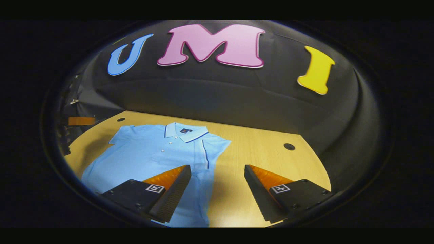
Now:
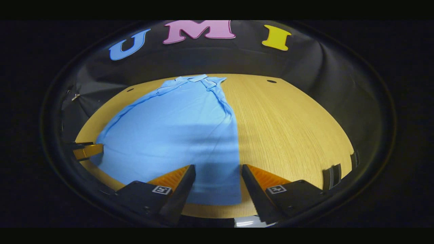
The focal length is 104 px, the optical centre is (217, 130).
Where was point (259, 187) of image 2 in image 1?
on the gripper
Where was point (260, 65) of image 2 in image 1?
[284, 119]
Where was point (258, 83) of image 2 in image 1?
[273, 158]
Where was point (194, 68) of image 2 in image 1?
[194, 112]
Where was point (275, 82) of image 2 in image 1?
[295, 148]
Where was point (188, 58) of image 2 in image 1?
[188, 96]
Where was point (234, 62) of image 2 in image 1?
[250, 113]
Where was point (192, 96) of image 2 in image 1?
hidden
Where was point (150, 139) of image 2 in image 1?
out of view
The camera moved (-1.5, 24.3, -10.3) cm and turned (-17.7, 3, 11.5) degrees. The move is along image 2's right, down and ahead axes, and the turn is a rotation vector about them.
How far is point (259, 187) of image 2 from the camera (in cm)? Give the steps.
In image 1: it moves with the camera, so can't triangulate
Estimated depth: about 8.1 cm
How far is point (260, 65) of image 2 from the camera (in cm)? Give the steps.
In image 1: (284, 119)
Lens distortion: too large to triangulate
Estimated depth: about 49.1 cm
